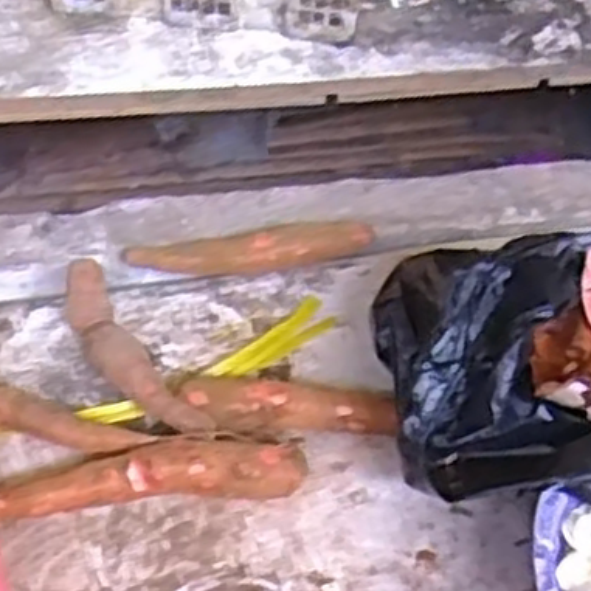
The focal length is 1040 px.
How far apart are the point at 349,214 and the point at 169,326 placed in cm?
19.4

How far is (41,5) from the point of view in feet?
3.409

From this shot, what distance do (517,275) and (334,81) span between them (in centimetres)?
38.5

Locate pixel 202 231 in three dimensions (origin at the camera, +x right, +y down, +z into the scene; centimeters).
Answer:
(-7.8, -5.3, 86.6)

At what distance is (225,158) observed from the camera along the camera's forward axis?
5.939ft

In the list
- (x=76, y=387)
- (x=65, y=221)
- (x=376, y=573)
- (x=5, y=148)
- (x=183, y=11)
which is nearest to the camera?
(x=376, y=573)

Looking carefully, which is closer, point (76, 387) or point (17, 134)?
point (76, 387)

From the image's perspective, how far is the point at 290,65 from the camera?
1.001m

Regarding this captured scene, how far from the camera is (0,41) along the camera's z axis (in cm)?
98.7

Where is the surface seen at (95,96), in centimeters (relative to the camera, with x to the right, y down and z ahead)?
(-18.1, -17.9, 93.6)

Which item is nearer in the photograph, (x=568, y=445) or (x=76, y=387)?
(x=568, y=445)

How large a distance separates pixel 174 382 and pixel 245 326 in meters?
0.082

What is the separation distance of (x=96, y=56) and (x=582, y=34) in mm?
480

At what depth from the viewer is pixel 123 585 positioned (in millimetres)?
639

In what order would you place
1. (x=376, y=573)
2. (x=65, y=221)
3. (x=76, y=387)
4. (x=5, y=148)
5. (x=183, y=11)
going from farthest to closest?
(x=5, y=148), (x=183, y=11), (x=65, y=221), (x=76, y=387), (x=376, y=573)

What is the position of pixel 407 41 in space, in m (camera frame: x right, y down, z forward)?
(0.109, -0.250, 1.043)

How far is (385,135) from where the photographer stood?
6.100 feet

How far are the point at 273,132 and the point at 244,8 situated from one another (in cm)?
78.8

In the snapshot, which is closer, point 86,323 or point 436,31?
point 86,323

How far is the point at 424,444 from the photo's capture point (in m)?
0.638

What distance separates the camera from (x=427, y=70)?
101.6 centimetres

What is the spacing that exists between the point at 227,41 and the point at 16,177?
809 millimetres

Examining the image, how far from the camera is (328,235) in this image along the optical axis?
33.46 inches
